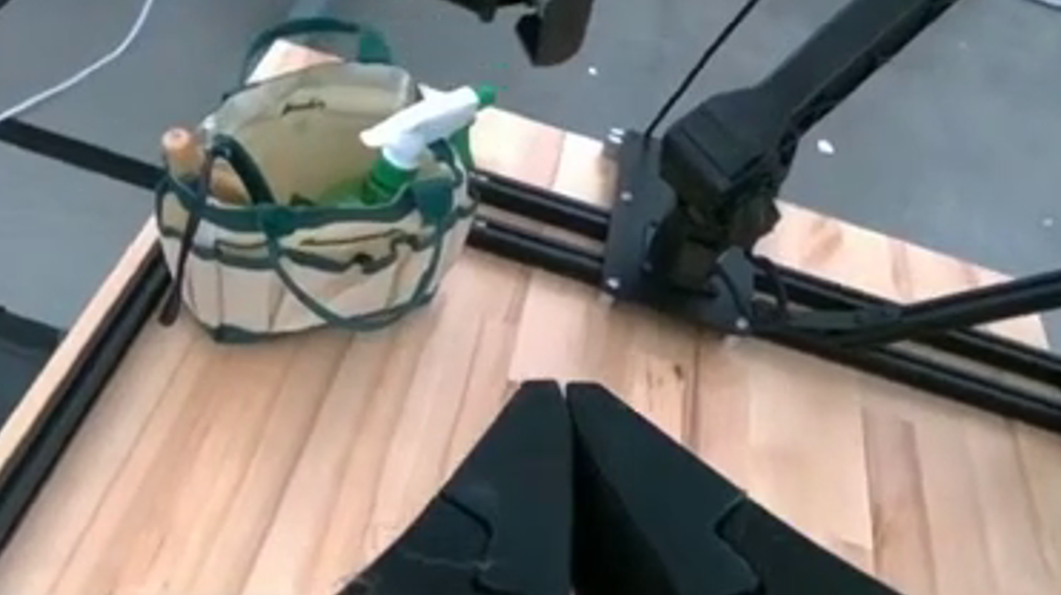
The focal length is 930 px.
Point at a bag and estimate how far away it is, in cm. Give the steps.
Pixel: (293, 261)
Edges: (161, 189), (466, 164)
Size in pixels = √((466 - 161)² + (189 - 164)²) = 306 px
True size ≈ 18.8 cm
Depth = focal length · true size / size in pixels = 930 · 18.8 / 306 = 57.1 cm
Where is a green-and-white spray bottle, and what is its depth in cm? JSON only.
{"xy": [433, 121], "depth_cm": 59.2}
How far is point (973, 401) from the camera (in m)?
0.760
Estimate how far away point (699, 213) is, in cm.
67.0
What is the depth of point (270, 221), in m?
0.533
